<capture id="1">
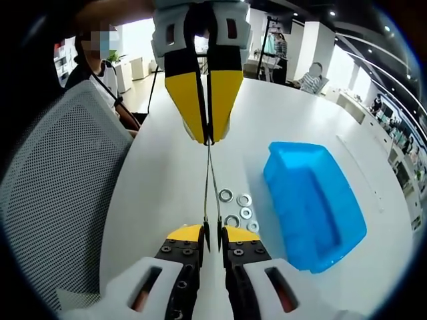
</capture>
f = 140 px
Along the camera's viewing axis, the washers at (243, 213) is 163 millimeters out.
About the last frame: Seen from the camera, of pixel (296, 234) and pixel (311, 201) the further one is pixel (311, 201).
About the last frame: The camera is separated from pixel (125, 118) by 664 millimeters.
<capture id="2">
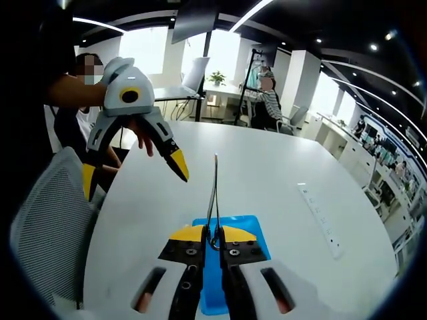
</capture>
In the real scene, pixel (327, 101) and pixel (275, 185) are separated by 5275 millimeters, point to point.
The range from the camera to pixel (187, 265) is 55 millimeters.
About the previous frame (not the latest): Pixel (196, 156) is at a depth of 221 millimeters.
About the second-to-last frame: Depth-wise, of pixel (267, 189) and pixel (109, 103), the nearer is pixel (267, 189).
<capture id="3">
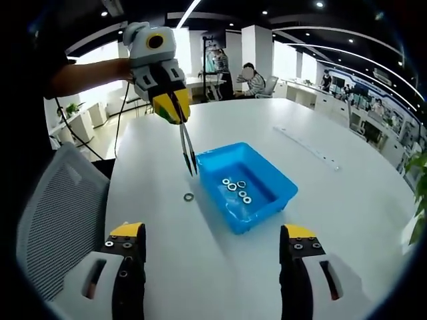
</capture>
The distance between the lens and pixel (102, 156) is 1697 millimeters.
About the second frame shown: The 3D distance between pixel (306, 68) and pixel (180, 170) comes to 4513 millimeters.
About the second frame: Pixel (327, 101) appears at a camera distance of 3369 millimeters.
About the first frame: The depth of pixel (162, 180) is 186 millimeters.
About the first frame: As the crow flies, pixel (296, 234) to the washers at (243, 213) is 69 millimeters.
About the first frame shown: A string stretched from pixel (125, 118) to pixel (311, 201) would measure 879 millimeters.
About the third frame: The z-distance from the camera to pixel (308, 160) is 337 millimeters.
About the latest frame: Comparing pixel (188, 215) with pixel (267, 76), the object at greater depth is pixel (267, 76).
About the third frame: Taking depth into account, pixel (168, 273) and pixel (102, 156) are 2305 millimeters apart.
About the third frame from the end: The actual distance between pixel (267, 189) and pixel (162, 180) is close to 147 millimeters.
